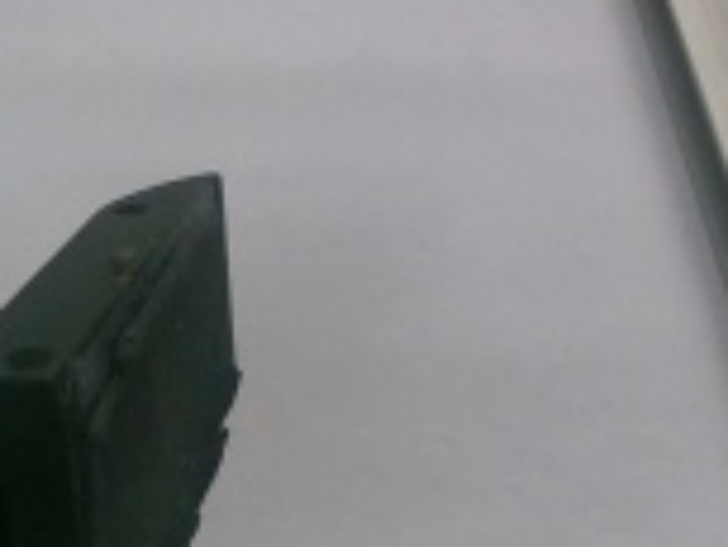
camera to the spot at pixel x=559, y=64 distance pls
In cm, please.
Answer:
20.3 cm.
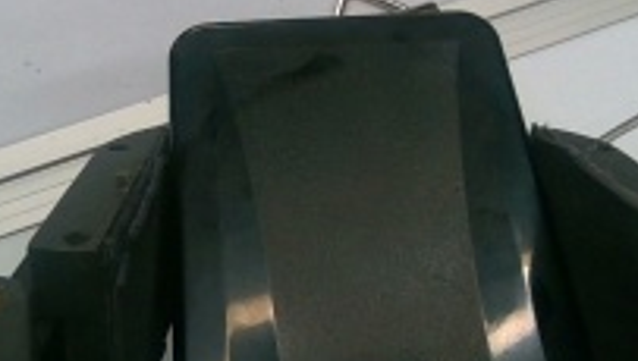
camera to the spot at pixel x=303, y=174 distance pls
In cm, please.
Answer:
8.0 cm.
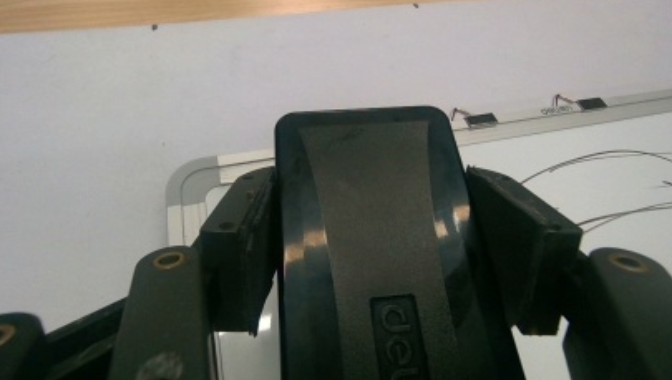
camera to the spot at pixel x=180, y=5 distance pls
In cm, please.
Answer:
28.8 cm.
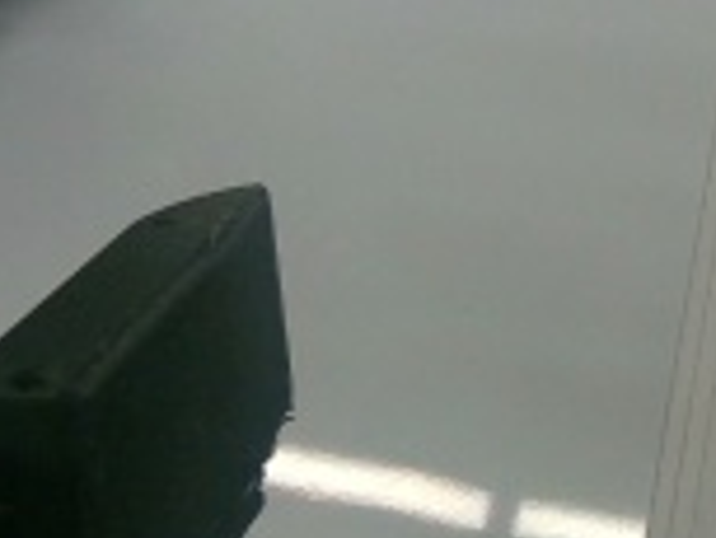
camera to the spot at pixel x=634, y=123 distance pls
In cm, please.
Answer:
17.8 cm.
